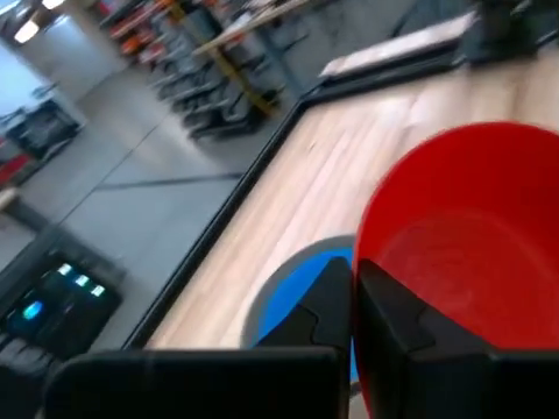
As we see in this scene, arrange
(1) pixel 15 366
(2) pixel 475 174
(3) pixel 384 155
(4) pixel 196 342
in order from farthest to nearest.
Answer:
(1) pixel 15 366
(3) pixel 384 155
(4) pixel 196 342
(2) pixel 475 174

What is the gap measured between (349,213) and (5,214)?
2.508 metres

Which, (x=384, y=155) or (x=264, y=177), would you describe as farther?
(x=264, y=177)

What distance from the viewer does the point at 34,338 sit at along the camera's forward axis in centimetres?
220.5

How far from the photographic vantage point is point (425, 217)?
0.457 feet

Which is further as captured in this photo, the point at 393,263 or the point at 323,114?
the point at 323,114

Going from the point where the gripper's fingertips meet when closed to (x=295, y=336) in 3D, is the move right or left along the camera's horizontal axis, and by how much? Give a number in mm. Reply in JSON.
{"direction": "left", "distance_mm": 19}

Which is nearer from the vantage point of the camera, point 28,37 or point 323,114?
point 323,114

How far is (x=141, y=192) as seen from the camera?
3762mm

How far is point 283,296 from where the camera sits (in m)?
0.334

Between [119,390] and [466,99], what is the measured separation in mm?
537

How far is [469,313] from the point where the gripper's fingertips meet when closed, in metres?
0.058

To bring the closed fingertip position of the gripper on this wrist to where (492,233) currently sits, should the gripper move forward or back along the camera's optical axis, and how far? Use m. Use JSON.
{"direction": "forward", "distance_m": 0.032}

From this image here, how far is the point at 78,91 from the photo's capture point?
17.922ft

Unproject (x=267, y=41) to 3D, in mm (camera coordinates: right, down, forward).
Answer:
(-82, -1206, 2728)

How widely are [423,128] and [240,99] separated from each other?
2.815 m

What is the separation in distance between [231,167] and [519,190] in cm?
295.8

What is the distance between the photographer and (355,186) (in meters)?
0.483

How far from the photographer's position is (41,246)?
2400mm

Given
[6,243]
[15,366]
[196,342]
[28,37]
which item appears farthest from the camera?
[28,37]

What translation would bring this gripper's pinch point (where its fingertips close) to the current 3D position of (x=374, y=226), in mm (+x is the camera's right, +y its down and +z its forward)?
(10, -15, 15)

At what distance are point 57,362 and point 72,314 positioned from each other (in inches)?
10.90

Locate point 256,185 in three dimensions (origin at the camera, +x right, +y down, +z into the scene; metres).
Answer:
(-0.036, -0.040, 0.640)

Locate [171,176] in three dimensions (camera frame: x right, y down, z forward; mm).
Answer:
(-986, -307, 3613)

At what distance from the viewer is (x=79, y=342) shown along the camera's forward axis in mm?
2339

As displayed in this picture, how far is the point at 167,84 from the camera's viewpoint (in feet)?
10.910

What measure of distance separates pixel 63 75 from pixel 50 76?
14.8cm
